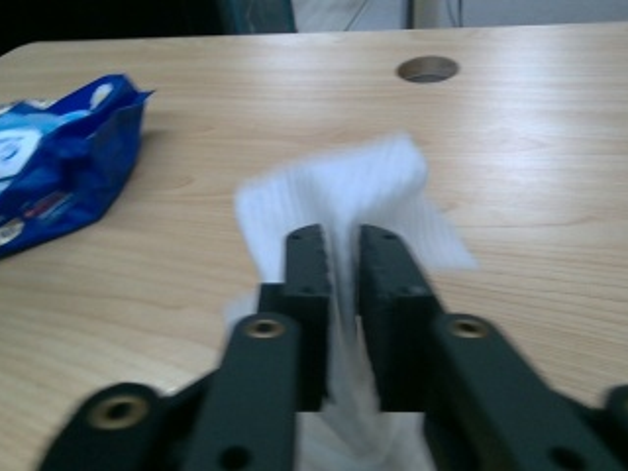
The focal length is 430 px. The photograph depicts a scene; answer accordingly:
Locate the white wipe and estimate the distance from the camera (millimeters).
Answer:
(352, 185), 107 millimeters

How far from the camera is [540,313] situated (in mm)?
180

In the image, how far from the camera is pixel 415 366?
2.95 inches

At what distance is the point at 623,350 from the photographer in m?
0.164

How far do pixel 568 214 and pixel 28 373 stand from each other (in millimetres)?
272

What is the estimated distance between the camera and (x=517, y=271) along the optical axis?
0.196 m

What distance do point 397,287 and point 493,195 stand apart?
0.180 metres

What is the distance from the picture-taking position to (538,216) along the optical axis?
0.714 feet

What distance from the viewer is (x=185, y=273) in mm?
225

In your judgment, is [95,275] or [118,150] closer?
[95,275]

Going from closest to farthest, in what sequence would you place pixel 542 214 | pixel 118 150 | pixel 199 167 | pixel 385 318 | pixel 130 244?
pixel 385 318
pixel 542 214
pixel 130 244
pixel 118 150
pixel 199 167

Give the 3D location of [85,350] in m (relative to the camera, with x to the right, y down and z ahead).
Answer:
(-0.109, 0.055, 0.199)

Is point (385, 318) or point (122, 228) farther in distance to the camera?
point (122, 228)

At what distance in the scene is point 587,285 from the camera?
0.610ft

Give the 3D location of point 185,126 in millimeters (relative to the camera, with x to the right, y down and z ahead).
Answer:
(-102, -87, 337)

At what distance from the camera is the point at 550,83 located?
305mm

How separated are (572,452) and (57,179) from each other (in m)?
0.276

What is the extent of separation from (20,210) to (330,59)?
27.5 centimetres
